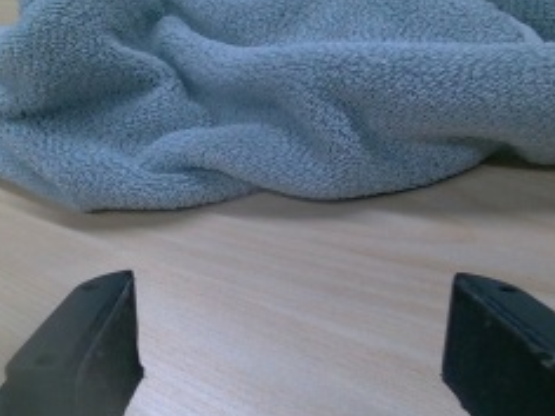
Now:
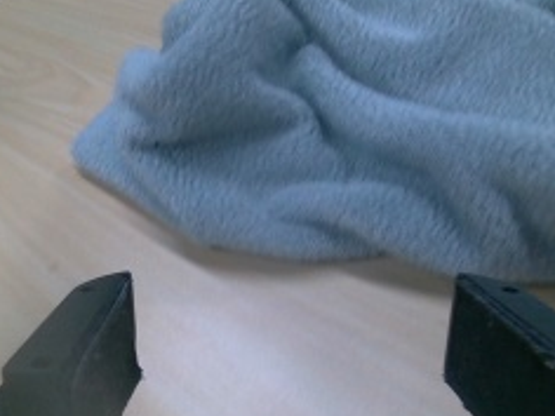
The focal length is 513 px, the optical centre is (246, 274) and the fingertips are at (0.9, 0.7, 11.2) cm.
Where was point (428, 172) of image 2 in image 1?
[277, 102]
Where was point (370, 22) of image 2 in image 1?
out of view
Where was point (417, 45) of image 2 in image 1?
[261, 1]
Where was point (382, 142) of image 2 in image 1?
[234, 81]
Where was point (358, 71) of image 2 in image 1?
[213, 33]
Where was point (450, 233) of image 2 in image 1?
[303, 155]
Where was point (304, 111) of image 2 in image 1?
[165, 70]
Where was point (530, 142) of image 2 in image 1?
[352, 54]
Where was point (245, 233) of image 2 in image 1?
[118, 187]
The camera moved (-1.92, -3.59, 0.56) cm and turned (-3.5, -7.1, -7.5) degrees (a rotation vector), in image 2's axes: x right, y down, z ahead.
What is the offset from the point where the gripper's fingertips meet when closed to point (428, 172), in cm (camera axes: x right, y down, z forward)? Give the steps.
Match in image 1: (277, 102)
Lens distortion: small
Without the rotation = (277, 102) rotated by (3.5, 7.1, 7.5) degrees = (368, 73)
Shift in y = 73 - 172 = -99 px
Pixels from centre = 73 - 274 = -201 px
Depth = (focal length × move down - pixels from centre × move ahead) / shift = (513 × (-3.59) - (-201) × 0.56) / (-99) = (-1841.67 - (-112.56)) / (-99) = -1729.11 / (-99) = 17.5 cm
Right of the camera = (x - centre x) × depth / focal length = (428 - 246) × 17.5 / 513 = 6.2 cm
Down from the camera = (y - centre y) × depth / focal length = (172 - 274) × 17.5 / 513 = -3.5 cm
From the fingertips = (right, down, depth) - fingertips = (6.2, -3.5, 17.5) - (0.9, 0.7, 11.2) = (5.3, -4.2, 6.3) cm
Would closing now pinch that exact spot? no
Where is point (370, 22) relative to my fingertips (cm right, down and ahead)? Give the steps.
Match in image 1: out of view, so can't triangulate
Estimated depth ≈ 20.9 cm
Right of the camera = (x - centre x) × depth / focal length = (370 - 246) × 20.9 / 513 = 5.1 cm
Down from the camera = (y - centre y) × depth / focal length = (22 - 274) × 20.9 / 513 = -10.3 cm
From the fingertips = (right, down, depth) - fingertips = (5.1, -10.3, 20.9) - (0.9, 0.7, 11.2) = (4.2, -11.0, 9.7) cm
Would closing now pinch that exact spot? no
